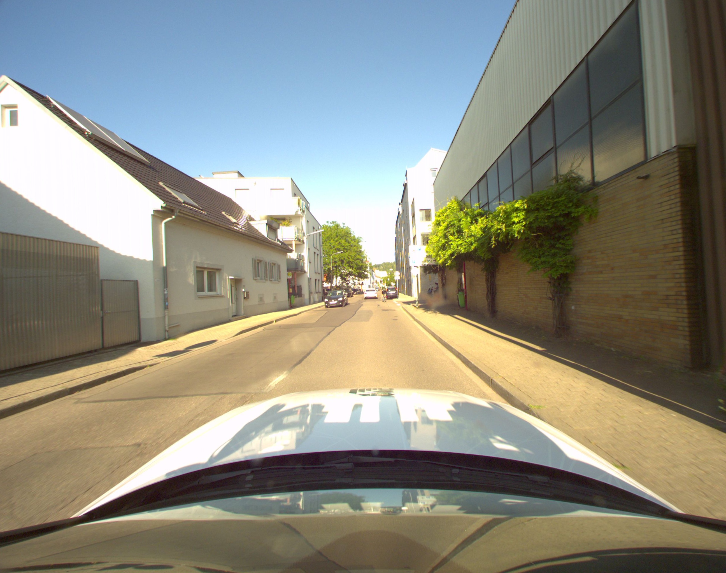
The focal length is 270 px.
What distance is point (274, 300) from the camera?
19156 millimetres

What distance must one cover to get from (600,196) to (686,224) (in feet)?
4.87

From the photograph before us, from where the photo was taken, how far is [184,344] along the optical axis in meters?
9.56

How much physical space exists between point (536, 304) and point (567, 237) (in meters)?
2.16

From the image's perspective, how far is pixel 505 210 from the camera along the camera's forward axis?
20.3ft

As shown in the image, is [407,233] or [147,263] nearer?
[147,263]

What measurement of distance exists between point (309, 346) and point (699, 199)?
777 cm

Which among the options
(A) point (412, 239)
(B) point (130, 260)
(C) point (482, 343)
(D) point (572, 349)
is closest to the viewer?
(D) point (572, 349)

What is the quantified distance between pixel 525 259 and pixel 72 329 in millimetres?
11659

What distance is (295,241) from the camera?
2536 centimetres

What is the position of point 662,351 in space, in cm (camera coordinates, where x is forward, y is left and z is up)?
(403, -436, -97)

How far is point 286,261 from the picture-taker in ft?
72.9

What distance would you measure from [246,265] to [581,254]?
596 inches

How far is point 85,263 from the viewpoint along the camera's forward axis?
24.7 feet

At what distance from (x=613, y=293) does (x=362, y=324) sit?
840 centimetres

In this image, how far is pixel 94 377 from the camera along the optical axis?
5819mm

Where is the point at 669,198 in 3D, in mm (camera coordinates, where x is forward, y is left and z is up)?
(3792, -4211, 1195)

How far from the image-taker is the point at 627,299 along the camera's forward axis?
15.0 ft

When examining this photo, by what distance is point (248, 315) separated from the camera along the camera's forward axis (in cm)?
1548

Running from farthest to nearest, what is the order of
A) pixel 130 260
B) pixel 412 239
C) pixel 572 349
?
pixel 412 239
pixel 130 260
pixel 572 349

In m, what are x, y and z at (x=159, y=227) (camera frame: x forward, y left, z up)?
(9.63, 7.40, 2.00)

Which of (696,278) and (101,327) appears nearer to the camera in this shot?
(696,278)

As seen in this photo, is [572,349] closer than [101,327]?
Yes
